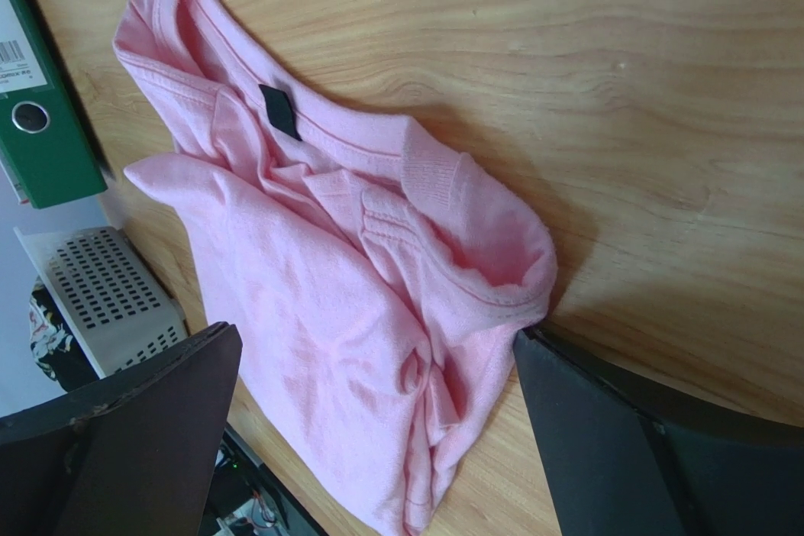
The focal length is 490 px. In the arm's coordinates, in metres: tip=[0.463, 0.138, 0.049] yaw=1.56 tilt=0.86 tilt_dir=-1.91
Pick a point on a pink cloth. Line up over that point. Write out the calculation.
Pink cloth: at (372, 253)
Spot straight below the gripper: (425, 299)
Error right in the image ≈ -0.025 m
Error up in the image ≈ 0.006 m
Image right, in the arm's axes = (cos(yaw), sin(yaw)) = (cos(1.56), sin(1.56)) = (0.011, 1.000)
Image up, in the arm's axes = (-sin(yaw), cos(yaw)) = (-1.000, 0.011)
Move = error right × image right + error up × image up = -0.025 × (0.011, 1.000) + 0.006 × (-1.000, 0.011) = (-0.006, -0.025) m
Goal = tip + move = (0.463, 0.138) + (-0.006, -0.025) = (0.457, 0.113) m
Distance to move = √((-0.006)² + (-0.025)²) = 0.026 m
Lined up to begin with (within 0.02 m)? 0.026 ≥ 0.02, so no
